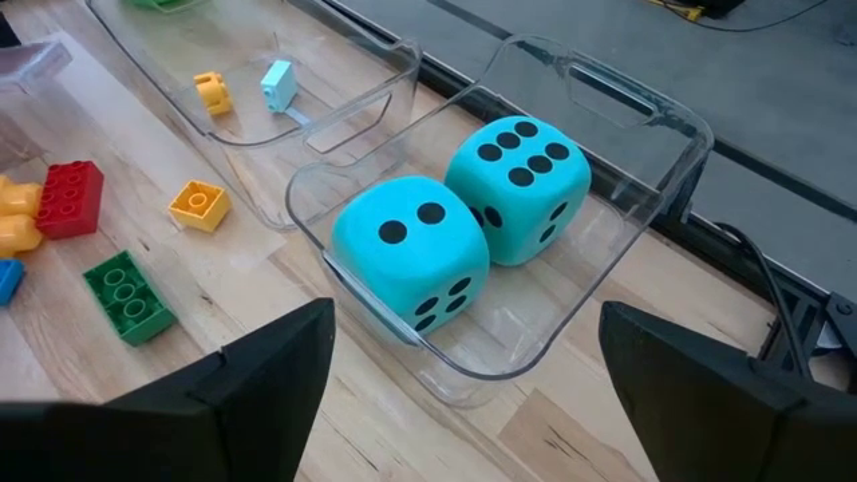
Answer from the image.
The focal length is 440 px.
- Distance between end-effector fingertips and the yellow block located at (16, 206)?
- 396 mm
- Say whether the arm needs to shift left or right to align with the green brick located at (141, 316).
- Left
- Lateral offset direction of the yellow-orange block located at (201, 205) relative to the TCP: left or right?
- Left
